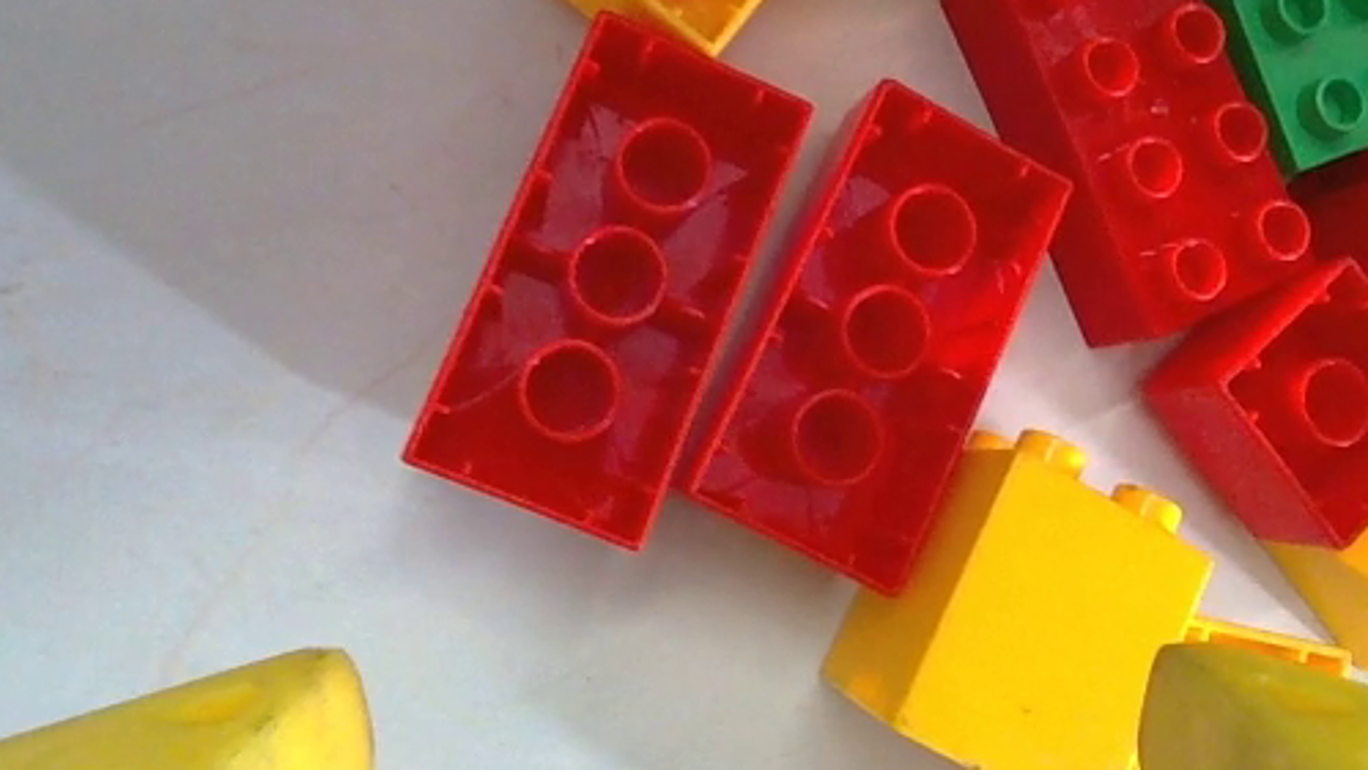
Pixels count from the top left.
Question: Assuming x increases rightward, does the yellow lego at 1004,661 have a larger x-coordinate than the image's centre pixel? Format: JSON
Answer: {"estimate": "yes"}

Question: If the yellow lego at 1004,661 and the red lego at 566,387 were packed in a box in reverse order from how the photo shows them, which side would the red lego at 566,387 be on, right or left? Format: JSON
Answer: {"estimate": "right"}

